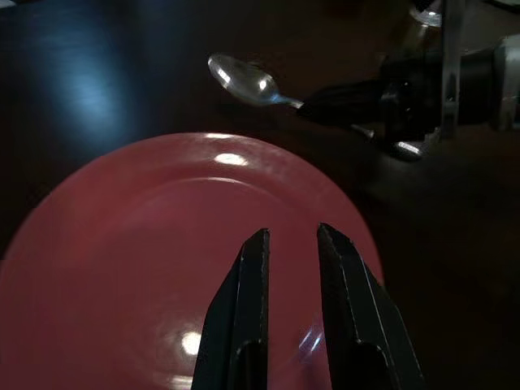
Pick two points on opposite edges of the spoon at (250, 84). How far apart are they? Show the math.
Actual size ≈ 7.8 cm
Opposite edges: (209, 59), (282, 103)
Size in pixels = √((282 - 209)² + (103 - 59)²) = 85 px
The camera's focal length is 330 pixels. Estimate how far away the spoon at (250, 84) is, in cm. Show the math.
Distance = focal length × actual size / size in pixels = 330 × 7.8 / 85 = 30.3 cm
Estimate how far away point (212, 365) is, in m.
0.06
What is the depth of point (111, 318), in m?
0.18
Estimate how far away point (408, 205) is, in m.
0.27
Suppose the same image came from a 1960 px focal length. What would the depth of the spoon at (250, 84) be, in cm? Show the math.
Distance = focal length × actual size / size in pixels = 1960 × 7.8 / 85 = 179.9 cm
